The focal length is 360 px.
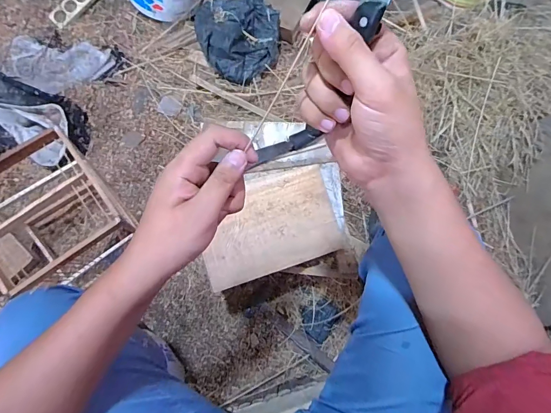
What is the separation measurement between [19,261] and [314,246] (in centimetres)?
73.1

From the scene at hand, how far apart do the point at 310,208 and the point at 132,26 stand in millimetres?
836

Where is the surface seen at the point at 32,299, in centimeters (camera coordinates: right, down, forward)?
(-29.6, 11.3, 43.5)

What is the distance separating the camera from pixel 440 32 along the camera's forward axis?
1.01 meters

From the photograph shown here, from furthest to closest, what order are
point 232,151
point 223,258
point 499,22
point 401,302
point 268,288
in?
point 499,22, point 268,288, point 223,258, point 401,302, point 232,151

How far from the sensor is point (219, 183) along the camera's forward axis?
0.29m

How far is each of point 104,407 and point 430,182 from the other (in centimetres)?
43.1

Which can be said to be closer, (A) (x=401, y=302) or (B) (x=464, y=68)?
(A) (x=401, y=302)

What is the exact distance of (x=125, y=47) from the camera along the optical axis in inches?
41.89

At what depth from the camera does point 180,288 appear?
2.992ft

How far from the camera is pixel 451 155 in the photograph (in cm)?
99.7

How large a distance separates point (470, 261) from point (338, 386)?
0.29m

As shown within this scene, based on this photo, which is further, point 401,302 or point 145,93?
point 145,93

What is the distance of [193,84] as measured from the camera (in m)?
1.02

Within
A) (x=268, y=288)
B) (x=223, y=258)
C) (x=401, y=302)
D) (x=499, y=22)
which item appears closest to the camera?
(x=401, y=302)

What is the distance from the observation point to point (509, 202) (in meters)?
0.95

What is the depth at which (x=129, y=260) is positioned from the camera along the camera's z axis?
294 mm

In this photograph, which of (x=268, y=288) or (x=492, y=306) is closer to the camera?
(x=492, y=306)

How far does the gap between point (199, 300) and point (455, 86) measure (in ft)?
2.99

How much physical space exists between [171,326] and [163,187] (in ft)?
2.34

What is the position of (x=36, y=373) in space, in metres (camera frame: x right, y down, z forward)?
(-0.216, 0.151, 0.323)

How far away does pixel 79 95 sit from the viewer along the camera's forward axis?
97.1 cm

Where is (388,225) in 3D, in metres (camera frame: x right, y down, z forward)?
(0.098, 0.016, 0.312)
